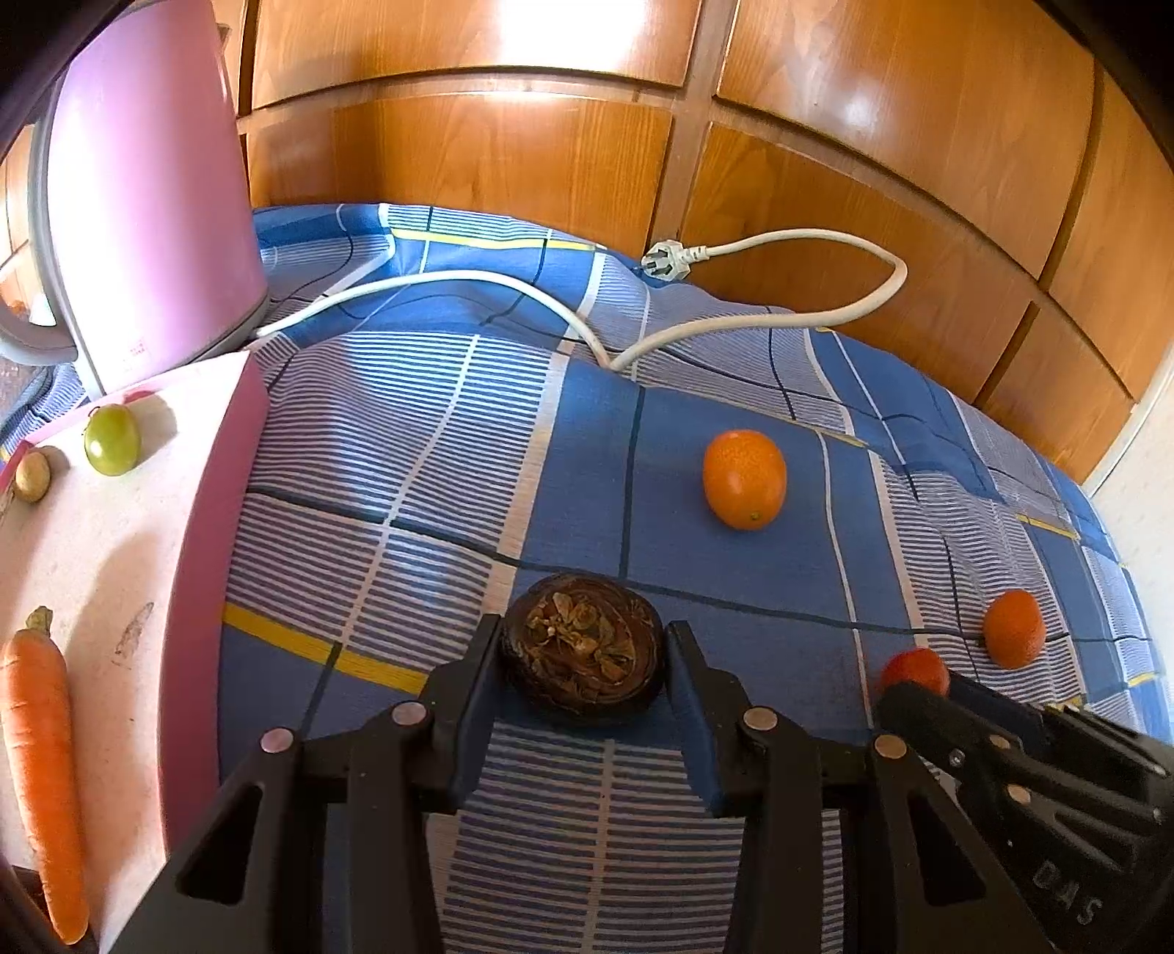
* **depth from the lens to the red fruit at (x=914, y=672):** 11.1cm
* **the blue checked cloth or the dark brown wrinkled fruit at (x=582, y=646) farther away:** the blue checked cloth
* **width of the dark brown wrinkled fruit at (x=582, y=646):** 3.9cm
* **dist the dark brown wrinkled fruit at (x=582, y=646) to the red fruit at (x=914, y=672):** 11.1cm
